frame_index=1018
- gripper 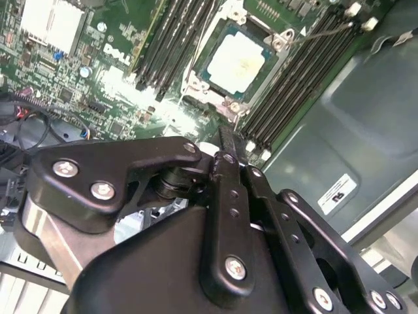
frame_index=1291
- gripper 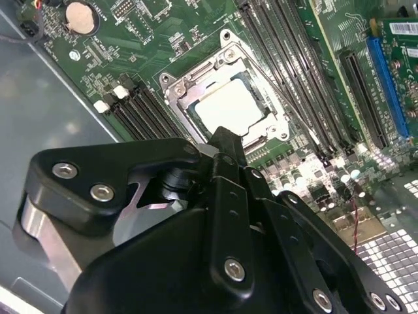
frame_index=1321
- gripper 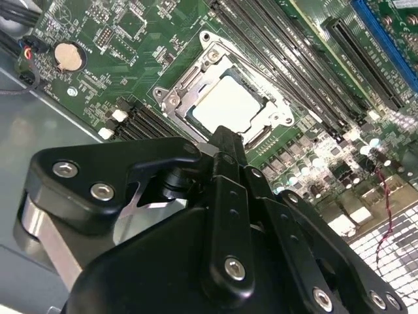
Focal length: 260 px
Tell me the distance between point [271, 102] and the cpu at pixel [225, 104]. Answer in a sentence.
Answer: The real-world distance between point [271, 102] and the cpu at pixel [225, 104] is approximately 3.6 cm.
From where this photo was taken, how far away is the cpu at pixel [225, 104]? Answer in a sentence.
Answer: The cpu at pixel [225, 104] lies at roughly 20.5 cm from the camera.
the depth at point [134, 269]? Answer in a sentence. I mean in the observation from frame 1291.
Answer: Relative to the camera, point [134, 269] sits at a depth of 5.9 cm.
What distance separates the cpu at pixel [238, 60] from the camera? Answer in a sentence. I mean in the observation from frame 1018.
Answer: The distance between the lens and the cpu at pixel [238, 60] is 24.0 cm.
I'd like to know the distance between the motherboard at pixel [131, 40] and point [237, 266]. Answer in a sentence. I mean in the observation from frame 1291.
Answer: A string stretched from the motherboard at pixel [131, 40] to point [237, 266] would measure 18.3 cm.
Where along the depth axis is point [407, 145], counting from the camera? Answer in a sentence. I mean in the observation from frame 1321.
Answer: Relative to the camera, point [407, 145] sits at a depth of 23.0 cm.
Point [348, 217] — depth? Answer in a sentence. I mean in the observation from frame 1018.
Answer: Point [348, 217] is at a depth of 15.9 cm.
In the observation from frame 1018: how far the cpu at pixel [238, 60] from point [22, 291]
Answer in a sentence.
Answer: distance from the cpu at pixel [238, 60] to point [22, 291] is roughly 49.6 cm
